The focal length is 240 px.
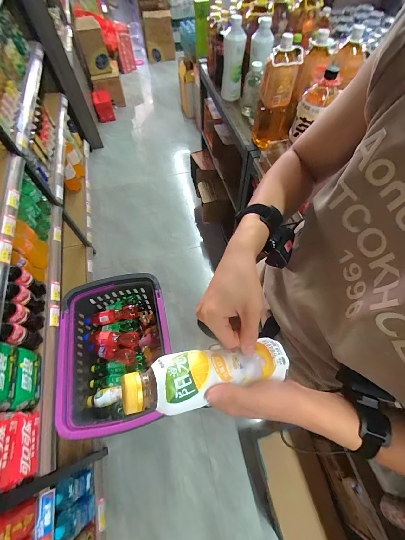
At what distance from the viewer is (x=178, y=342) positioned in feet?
4.718

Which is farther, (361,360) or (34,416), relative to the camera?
(34,416)

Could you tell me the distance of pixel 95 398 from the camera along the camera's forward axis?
985 millimetres

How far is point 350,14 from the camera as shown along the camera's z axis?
131.4 cm

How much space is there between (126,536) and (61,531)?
355 mm

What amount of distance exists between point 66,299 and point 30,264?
0.195 metres

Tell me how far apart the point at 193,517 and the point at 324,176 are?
1401mm

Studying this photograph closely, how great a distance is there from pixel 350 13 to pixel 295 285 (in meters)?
1.849

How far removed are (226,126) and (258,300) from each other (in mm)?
1290

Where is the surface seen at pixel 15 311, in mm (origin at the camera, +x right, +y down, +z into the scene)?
(-635, 143, 806)

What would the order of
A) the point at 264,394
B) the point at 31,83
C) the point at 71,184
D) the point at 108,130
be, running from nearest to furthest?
1. the point at 264,394
2. the point at 31,83
3. the point at 71,184
4. the point at 108,130

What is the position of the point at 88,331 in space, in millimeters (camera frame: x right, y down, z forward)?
(-526, 286, 1094)

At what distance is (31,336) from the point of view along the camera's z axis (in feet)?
2.935

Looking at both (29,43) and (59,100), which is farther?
(59,100)

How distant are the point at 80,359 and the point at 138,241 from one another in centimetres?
111.0

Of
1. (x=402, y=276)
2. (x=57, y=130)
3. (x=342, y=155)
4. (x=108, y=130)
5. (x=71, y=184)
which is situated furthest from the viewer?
(x=108, y=130)

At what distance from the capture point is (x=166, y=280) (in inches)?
61.63

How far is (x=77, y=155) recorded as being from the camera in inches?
71.04

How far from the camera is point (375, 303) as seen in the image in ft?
0.848

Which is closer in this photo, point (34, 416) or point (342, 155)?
point (342, 155)

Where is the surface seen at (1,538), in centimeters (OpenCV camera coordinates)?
(-47.9, 63.8, 56.4)

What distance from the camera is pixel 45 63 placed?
4.590 feet

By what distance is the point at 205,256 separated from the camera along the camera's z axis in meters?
1.925
